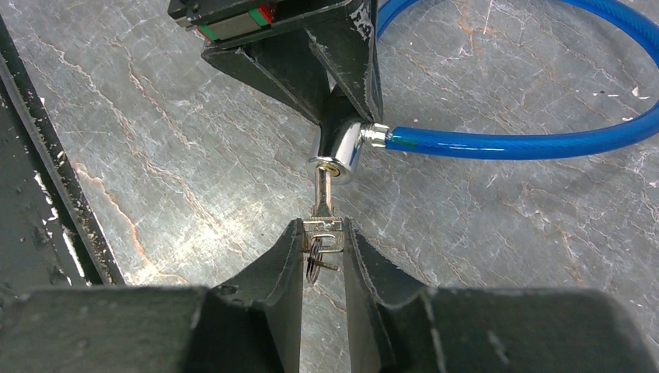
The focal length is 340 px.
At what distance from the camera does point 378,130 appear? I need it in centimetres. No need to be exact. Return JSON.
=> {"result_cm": 17}
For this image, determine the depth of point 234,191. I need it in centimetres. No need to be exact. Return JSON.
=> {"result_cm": 22}
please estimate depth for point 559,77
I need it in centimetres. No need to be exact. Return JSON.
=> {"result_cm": 24}
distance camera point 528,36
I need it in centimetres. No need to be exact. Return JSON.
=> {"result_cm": 25}
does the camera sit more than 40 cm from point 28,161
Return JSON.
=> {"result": false}
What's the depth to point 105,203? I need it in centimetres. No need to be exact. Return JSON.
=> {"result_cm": 22}
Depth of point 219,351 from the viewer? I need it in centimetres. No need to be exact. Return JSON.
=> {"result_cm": 3}
